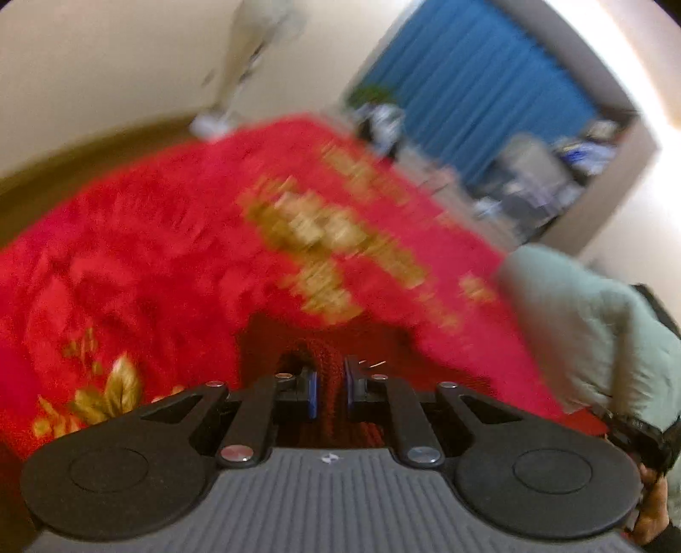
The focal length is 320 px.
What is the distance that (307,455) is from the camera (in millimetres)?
61

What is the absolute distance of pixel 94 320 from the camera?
0.26 metres

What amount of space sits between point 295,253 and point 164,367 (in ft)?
1.06

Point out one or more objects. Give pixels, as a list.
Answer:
- dark red knit garment [328, 374]

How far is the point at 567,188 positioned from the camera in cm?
205.8

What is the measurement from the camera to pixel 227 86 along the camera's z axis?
5.756 ft

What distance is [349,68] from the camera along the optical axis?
5.676 ft

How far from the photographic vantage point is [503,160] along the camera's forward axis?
2291 mm

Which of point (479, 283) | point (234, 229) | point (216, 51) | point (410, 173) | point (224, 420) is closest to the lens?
point (224, 420)

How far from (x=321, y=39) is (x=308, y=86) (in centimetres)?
35.0

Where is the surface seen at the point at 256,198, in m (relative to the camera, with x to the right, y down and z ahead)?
(-0.155, -0.174, 0.610)

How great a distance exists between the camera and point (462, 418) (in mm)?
73

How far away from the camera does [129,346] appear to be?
27.1 cm

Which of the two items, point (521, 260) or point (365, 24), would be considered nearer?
point (521, 260)

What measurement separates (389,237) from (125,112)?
4.687ft

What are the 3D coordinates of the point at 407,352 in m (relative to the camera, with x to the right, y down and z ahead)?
(0.122, 0.112, 0.507)

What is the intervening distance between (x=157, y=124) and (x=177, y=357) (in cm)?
176.6

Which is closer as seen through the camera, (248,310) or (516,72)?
(248,310)
